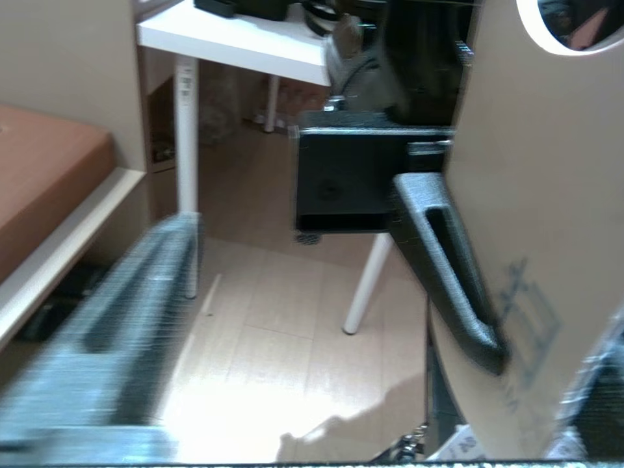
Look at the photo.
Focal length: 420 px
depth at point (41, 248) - 0.68 m
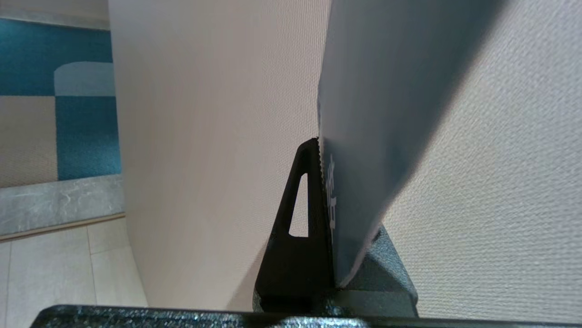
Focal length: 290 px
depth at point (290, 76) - 0.18 m
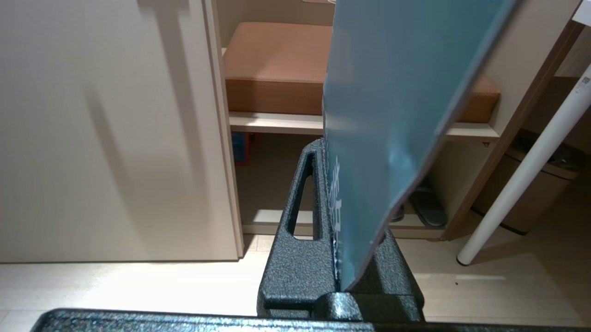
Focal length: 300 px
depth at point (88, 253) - 0.85 m
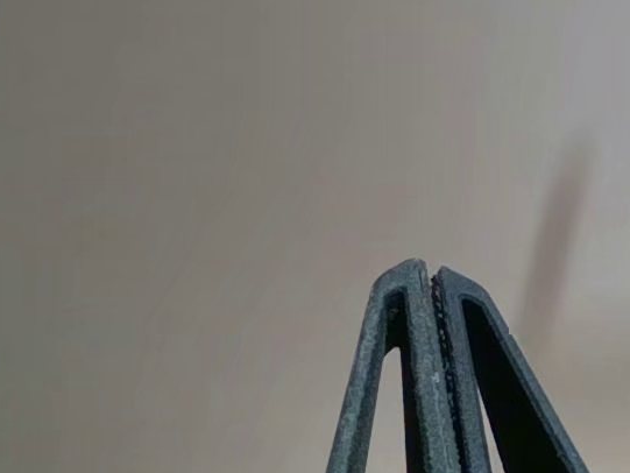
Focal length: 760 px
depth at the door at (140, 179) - 0.54 m
